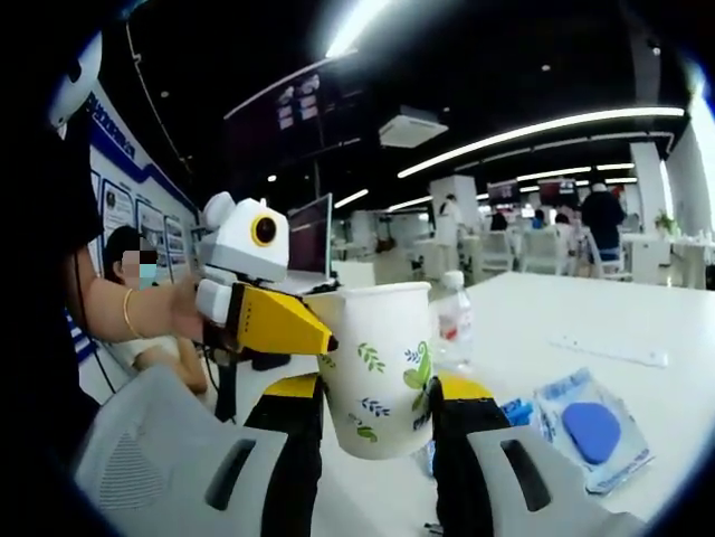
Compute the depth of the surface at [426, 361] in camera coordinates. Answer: Approx. 3.7in.
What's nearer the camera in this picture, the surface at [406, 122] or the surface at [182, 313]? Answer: The surface at [182, 313].
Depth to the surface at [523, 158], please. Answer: Approx. 173.7in.
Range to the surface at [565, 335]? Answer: Approx. 14.9in.
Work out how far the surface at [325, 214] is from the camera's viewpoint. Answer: Approx. 25.3in.
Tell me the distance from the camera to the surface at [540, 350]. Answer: Approx. 14.2in.
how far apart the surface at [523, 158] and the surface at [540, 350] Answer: Approx. 237.0in.
